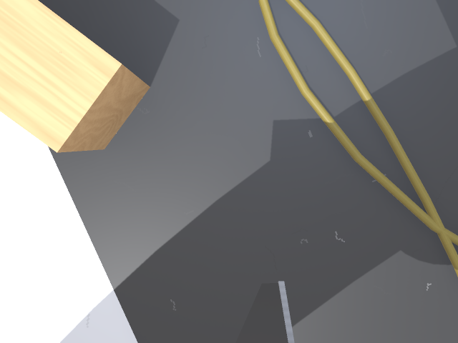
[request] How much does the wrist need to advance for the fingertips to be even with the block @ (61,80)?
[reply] The block @ (61,80) is 0.9 in ahead.
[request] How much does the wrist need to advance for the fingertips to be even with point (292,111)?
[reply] Point (292,111) is 2.5 in ahead.
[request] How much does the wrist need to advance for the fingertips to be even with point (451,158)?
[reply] Point (451,158) is 2.3 in ahead.
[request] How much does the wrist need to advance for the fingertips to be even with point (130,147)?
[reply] Point (130,147) is 2.2 in ahead.
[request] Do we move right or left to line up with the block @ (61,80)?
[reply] Left!
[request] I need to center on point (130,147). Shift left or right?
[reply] Point (130,147)? left.
